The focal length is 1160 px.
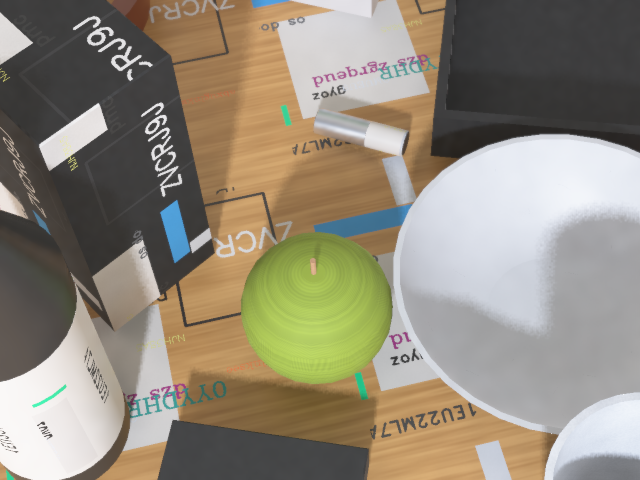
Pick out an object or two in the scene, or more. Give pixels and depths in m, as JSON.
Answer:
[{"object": "bowl", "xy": [527, 277], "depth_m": 0.576}]

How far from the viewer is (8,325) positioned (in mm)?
413

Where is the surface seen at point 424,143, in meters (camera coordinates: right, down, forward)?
(0.056, -0.052, 0.627)

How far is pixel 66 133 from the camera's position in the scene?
17.70 inches

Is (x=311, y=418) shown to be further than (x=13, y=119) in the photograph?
Yes

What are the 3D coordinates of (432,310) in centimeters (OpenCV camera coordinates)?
(5.3, 3.3, 55.1)

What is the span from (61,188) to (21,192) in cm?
6.9

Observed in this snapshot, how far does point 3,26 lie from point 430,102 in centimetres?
25.3

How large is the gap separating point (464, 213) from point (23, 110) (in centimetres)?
22.6

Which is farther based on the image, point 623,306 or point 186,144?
point 623,306

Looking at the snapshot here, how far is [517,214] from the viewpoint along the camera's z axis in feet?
1.916

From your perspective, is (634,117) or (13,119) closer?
(13,119)

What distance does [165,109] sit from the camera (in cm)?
48.6

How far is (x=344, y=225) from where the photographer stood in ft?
1.974

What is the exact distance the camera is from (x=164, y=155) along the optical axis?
50.7 cm

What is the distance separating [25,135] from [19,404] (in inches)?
4.10

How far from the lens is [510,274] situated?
57.8 cm

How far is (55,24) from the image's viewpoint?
18.73 inches
